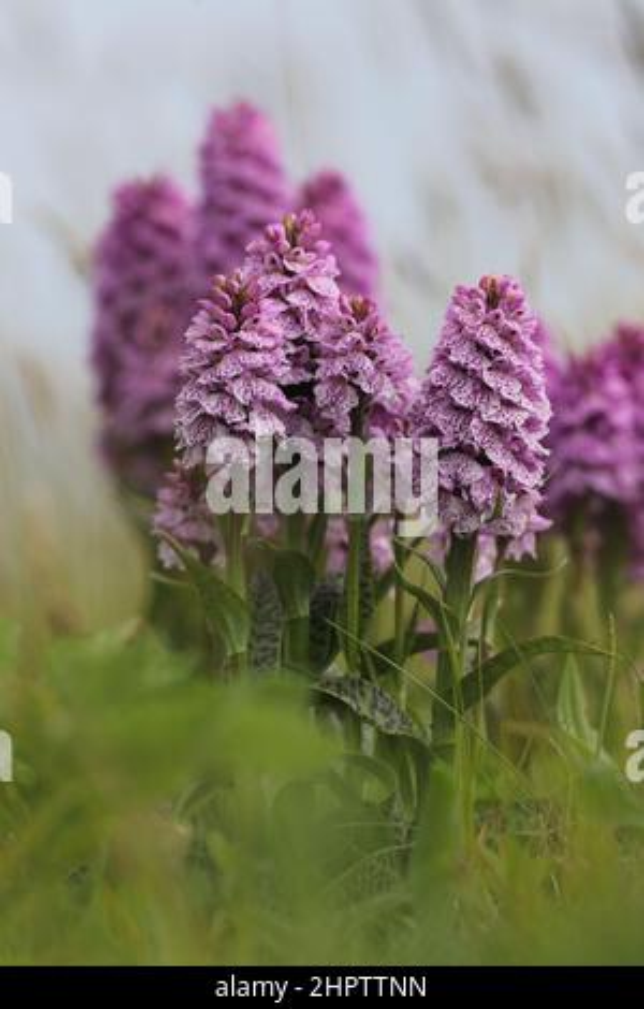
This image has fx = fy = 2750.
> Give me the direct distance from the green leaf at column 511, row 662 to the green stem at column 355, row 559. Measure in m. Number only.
0.053
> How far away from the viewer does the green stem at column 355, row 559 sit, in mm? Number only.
763
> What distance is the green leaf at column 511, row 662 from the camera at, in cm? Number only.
74.6
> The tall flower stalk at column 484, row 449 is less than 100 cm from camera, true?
Yes.
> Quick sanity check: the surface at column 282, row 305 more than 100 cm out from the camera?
No.
